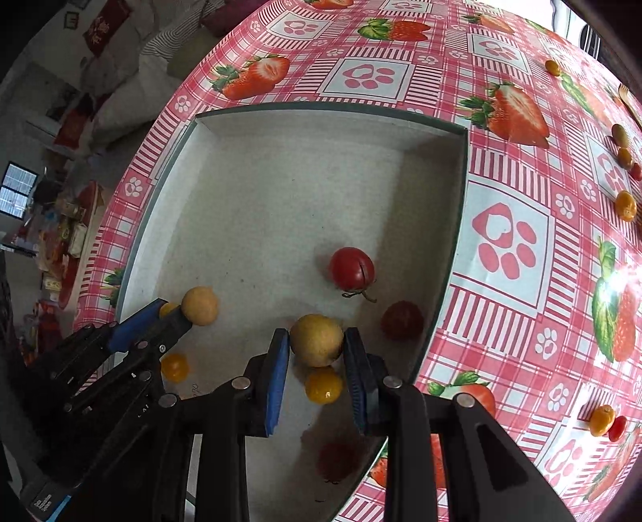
Prompt: Which is nearest the camera out of the spot at (392, 408) and the spot at (160, 331)?
Response: The spot at (392, 408) is closer to the camera.

Prompt: Could you figure out which of the spot at (291, 473) and the spot at (224, 201) is farther away?
Response: Probably the spot at (224, 201).

Prompt: Depth to the spot at (505, 190), please.
Response: Around 4.5 inches.

Prompt: distance camera the spot at (295, 88)
Response: Somewhere near 7.3 inches.

Prompt: I'd like the distance from the camera to the spot at (490, 120).
Response: The spot at (490, 120) sits about 4.8 inches away.

